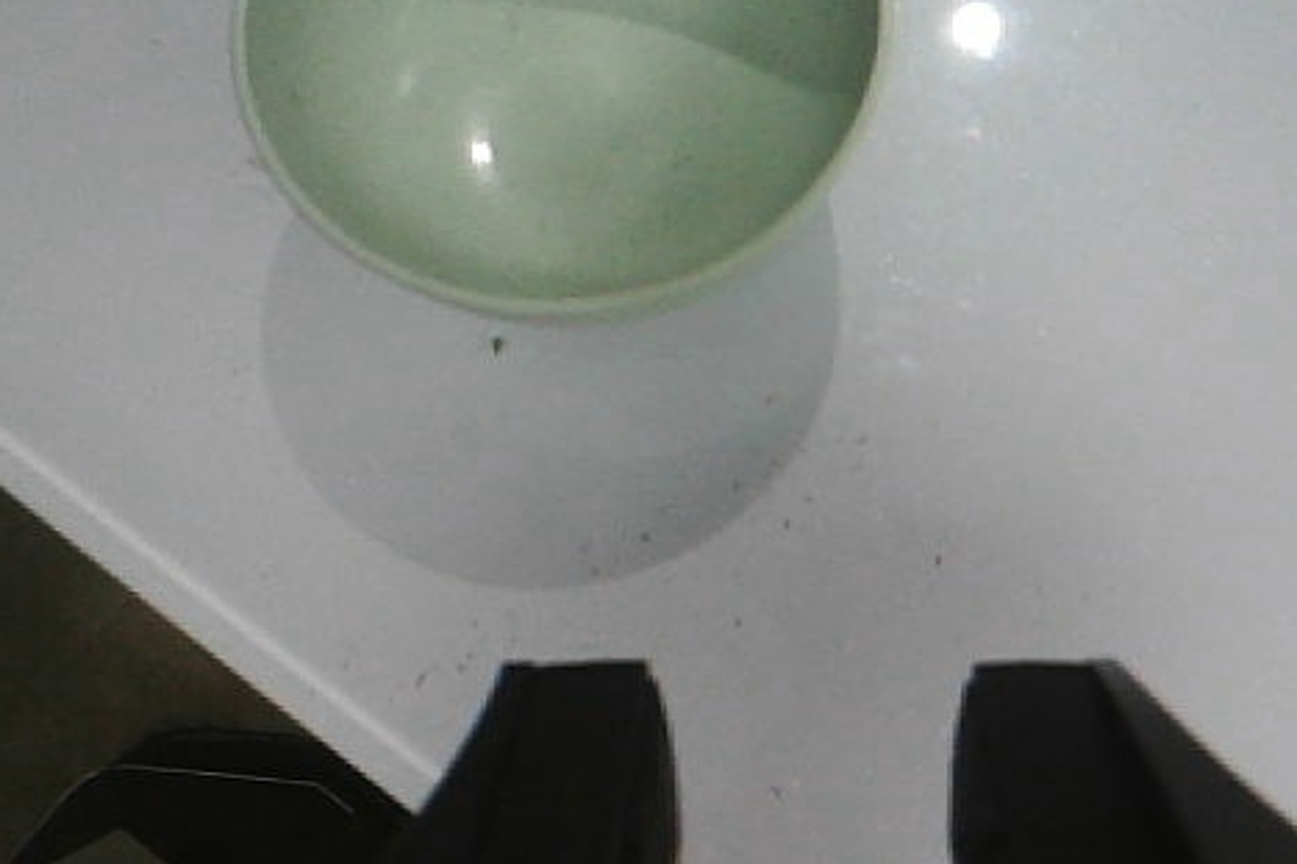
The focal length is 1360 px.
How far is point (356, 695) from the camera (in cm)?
30.1
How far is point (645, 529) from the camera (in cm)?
31.1
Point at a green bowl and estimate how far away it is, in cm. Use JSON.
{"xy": [556, 29], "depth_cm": 34.2}
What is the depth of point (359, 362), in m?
0.323
